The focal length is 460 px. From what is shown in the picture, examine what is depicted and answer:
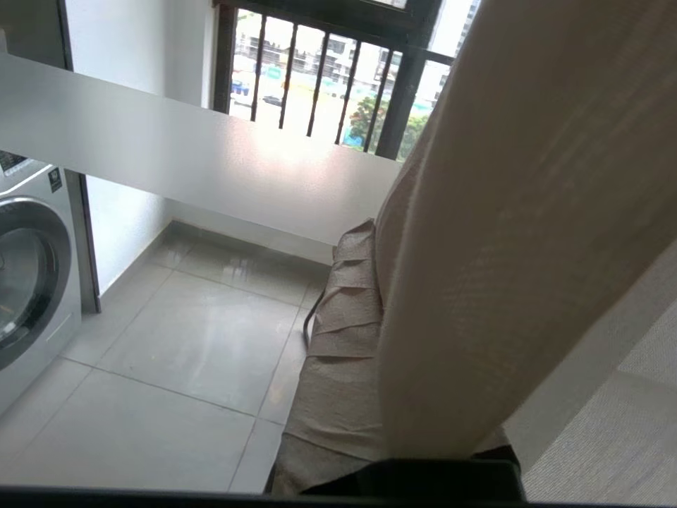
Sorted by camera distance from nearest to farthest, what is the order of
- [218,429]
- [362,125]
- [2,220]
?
[2,220] < [218,429] < [362,125]

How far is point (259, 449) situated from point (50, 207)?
934 mm

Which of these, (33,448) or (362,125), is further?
(362,125)

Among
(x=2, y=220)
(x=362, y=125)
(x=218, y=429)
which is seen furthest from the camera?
(x=362, y=125)

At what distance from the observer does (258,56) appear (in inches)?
70.16

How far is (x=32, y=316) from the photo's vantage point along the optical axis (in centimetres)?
127.9

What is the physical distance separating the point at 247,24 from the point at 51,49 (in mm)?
764

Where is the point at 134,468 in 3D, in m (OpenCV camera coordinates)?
(-0.587, 0.617, 1.296)

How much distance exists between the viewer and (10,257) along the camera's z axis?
1.158m

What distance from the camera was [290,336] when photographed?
71.61 inches

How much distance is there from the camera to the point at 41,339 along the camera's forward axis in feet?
4.517

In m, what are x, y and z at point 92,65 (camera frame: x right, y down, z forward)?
(-0.706, -0.540, 1.304)

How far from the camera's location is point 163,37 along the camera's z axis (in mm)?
1639

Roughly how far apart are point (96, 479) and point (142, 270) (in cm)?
89.6

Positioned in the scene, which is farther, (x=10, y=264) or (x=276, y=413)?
(x=276, y=413)

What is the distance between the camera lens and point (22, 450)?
1.271 meters

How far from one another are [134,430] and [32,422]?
287mm

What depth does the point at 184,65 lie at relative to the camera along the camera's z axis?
173.5 centimetres

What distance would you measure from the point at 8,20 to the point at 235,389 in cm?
123.2

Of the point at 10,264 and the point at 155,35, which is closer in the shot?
the point at 10,264

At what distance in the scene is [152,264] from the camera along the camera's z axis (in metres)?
1.959

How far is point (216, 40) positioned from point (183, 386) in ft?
4.250

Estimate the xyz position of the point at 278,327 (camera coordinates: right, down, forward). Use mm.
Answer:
(-246, 300, 1840)
